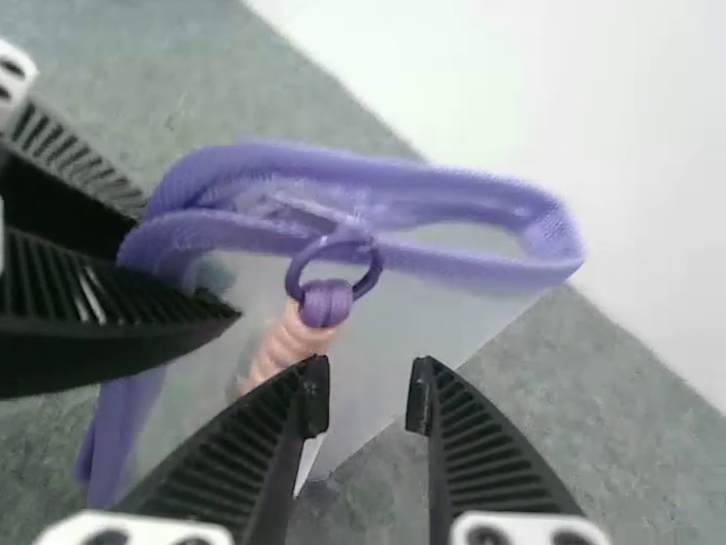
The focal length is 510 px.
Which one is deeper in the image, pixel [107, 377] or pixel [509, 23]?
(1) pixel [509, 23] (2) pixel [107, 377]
(1) pixel [509, 23]
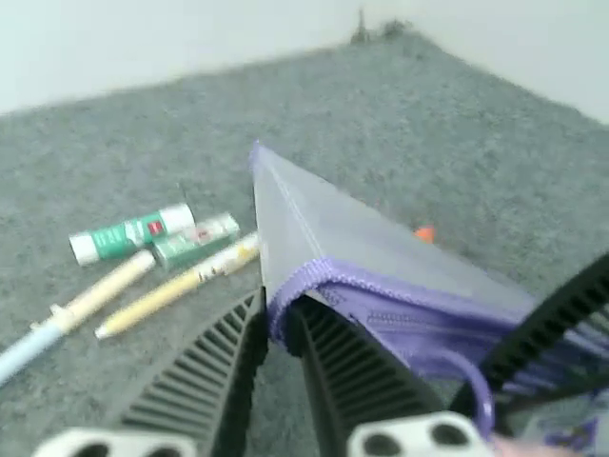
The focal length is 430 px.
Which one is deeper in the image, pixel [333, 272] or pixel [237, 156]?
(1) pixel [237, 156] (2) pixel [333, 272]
(1) pixel [237, 156]
